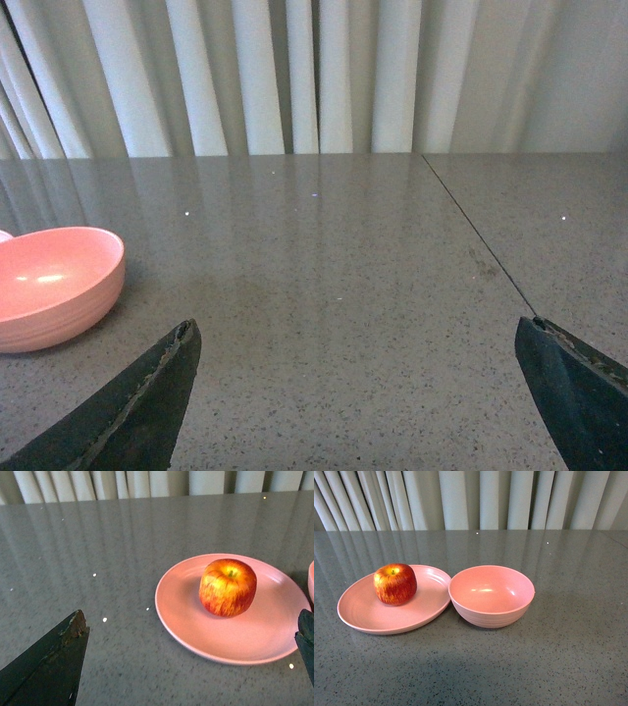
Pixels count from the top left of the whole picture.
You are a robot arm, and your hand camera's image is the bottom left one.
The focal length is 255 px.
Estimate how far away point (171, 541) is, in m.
0.499
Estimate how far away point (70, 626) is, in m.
0.085
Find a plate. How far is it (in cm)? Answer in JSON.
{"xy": [247, 639], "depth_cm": 30.1}
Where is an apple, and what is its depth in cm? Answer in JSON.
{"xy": [227, 586], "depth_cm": 29.0}
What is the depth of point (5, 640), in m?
0.312
